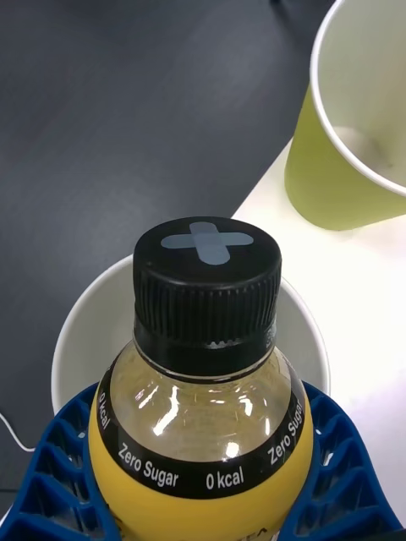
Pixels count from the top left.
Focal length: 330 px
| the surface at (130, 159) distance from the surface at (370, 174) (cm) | 120 |
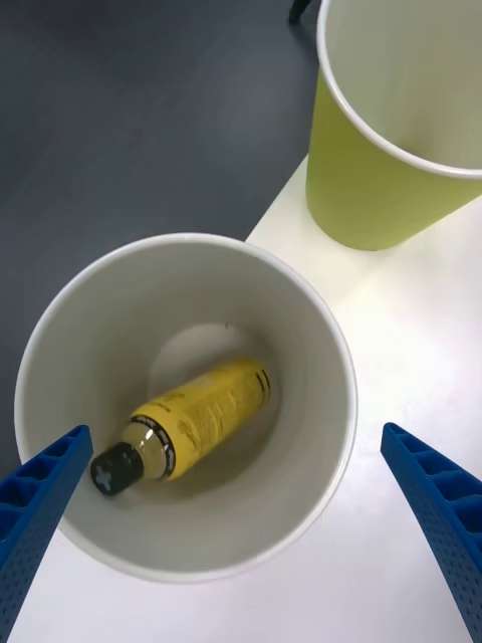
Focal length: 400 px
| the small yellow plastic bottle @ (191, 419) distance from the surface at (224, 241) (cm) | 14 |
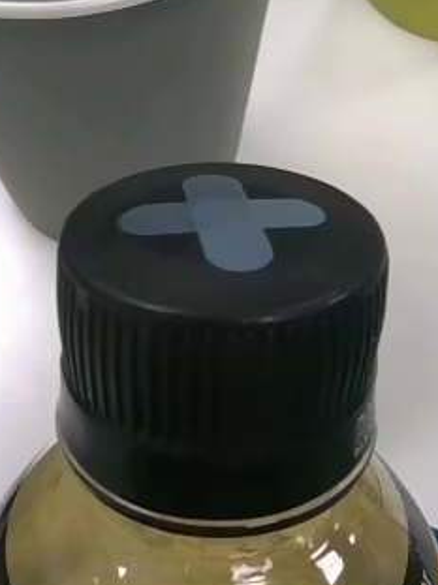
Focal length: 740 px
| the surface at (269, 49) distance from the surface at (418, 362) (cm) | 26 |
